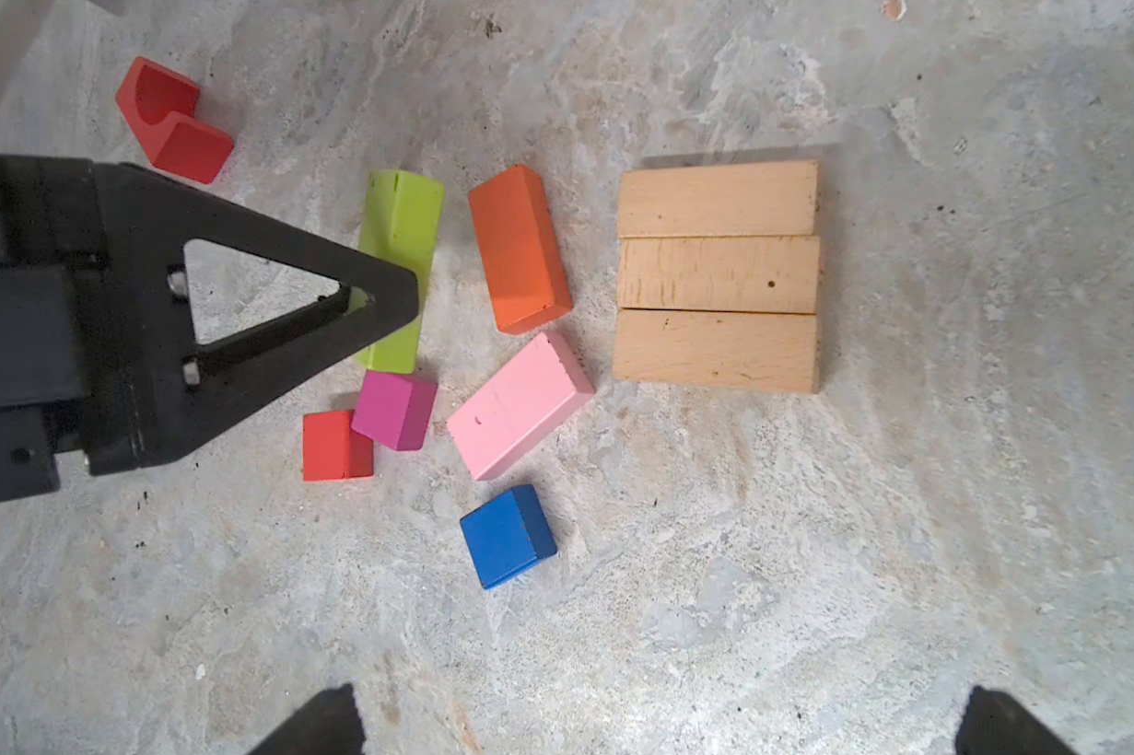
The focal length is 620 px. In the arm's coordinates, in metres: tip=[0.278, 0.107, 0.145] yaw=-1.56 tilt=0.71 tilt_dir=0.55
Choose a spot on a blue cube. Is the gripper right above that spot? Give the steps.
Blue cube: pixel (507, 531)
Going straight down, the gripper lands at: (806, 573)
Error right in the picture ≈ -0.115 m
Error up in the picture ≈ 0.011 m
Picture right, in the arm's axes = (cos(yaw), sin(yaw)) = (cos(-1.56), sin(-1.56)) = (0.011, -1.000)
Picture up, in the arm's axes = (-sin(yaw), cos(yaw)) = (1.000, 0.011)
Move = error right * picture right + error up * picture up = -0.115 * (0.011, -1.000) + 0.011 * (1.000, 0.011) = (0.010, 0.115) m
Target = tip + move = (0.278, 0.107) + (0.010, 0.115) = (0.288, 0.222) m
Distance to move = sqrt(0.010^2 + 0.115^2) = 0.115 m
Lined up (within 0.02 m)? 0.115 >= 0.02, so no
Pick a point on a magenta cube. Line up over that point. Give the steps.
Magenta cube: pixel (396, 401)
Going straight down, the gripper lands at: (806, 573)
Error right in the picture ≈ -0.173 m
Error up in the picture ≈ 0.062 m
Picture right, in the arm's axes = (cos(yaw), sin(yaw)) = (cos(-1.56), sin(-1.56)) = (0.011, -1.000)
Picture up, in the arm's axes = (-sin(yaw), cos(yaw)) = (1.000, 0.011)
Move = error right * picture right + error up * picture up = -0.173 * (0.011, -1.000) + 0.062 * (1.000, 0.011) = (0.060, 0.174) m
Target = tip + move = (0.278, 0.107) + (0.060, 0.174) = (0.338, 0.281) m
Distance to move = sqrt(0.060^2 + 0.174^2) = 0.184 m
Lined up already (within 0.02 m)? 0.184 >= 0.02, so no
